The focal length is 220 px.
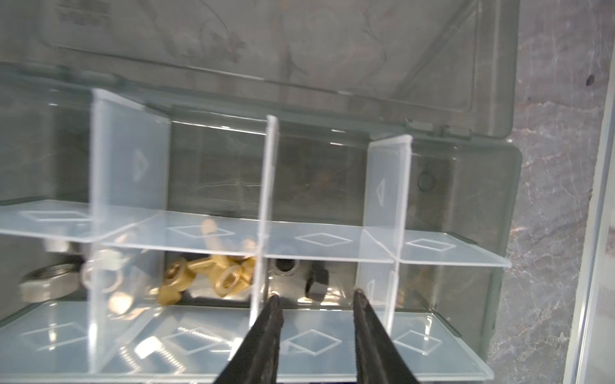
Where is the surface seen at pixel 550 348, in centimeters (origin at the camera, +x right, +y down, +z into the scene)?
(23.0, 14.5, 20.8)

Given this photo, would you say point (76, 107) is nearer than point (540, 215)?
Yes

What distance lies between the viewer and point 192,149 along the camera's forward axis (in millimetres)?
151

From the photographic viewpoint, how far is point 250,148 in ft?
0.508

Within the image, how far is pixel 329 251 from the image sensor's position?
0.398 ft

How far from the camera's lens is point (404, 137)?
0.366 ft

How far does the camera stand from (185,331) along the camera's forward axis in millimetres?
140

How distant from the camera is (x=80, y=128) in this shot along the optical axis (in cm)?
14.2

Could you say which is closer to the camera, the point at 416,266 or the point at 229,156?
the point at 229,156

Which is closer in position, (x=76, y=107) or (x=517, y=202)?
(x=76, y=107)

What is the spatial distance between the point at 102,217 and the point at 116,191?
1.3 cm

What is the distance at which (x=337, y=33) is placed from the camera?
0.156 metres

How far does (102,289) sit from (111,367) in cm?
4.0

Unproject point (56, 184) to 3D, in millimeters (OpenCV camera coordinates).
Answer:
(-170, -1, 144)

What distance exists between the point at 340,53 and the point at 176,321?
0.208 m

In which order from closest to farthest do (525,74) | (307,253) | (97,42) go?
(307,253) < (97,42) < (525,74)

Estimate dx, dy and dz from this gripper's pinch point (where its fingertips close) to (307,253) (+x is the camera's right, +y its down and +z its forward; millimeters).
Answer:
(-7, -18, 21)

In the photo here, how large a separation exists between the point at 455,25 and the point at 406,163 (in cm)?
13.3

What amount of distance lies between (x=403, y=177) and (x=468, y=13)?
151 mm

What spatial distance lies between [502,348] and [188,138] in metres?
0.319

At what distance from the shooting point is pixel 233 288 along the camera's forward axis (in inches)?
5.80

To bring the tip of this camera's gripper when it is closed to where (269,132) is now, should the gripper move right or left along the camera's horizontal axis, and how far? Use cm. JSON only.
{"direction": "left", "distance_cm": 2.5}

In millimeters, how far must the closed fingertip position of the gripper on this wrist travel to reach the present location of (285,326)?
74

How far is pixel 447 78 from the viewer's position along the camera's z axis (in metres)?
0.169

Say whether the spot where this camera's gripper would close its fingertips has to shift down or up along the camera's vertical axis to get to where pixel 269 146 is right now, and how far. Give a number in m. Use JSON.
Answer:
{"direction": "up", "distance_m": 0.069}

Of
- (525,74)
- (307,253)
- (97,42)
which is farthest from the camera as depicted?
(525,74)

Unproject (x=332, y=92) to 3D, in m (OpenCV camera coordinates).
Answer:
(0.015, -0.065, 0.160)
